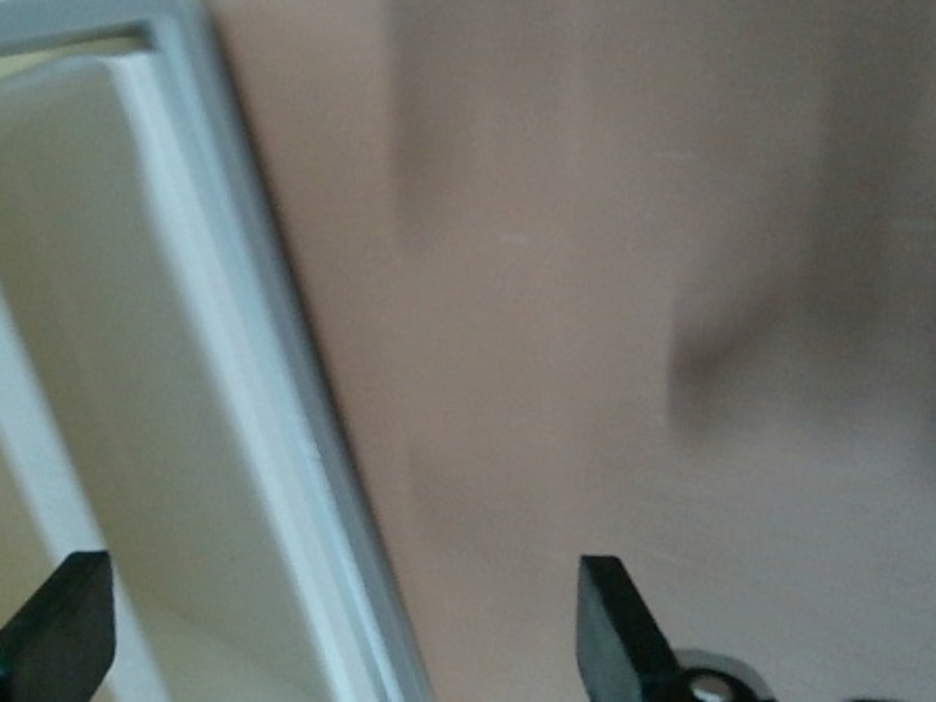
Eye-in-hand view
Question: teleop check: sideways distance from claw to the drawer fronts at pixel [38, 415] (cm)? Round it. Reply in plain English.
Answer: Looks like 9 centimeters to the left.

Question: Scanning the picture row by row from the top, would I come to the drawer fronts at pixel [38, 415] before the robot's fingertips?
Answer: Yes.

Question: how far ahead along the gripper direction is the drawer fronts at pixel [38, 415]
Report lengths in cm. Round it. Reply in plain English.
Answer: The drawer fronts at pixel [38, 415] is 6 centimeters ahead.

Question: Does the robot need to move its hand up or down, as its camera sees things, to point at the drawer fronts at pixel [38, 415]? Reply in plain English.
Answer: The answer is up.

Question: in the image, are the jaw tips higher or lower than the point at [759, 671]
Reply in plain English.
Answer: In the image, the jaw tips appear higher than the point at [759, 671].

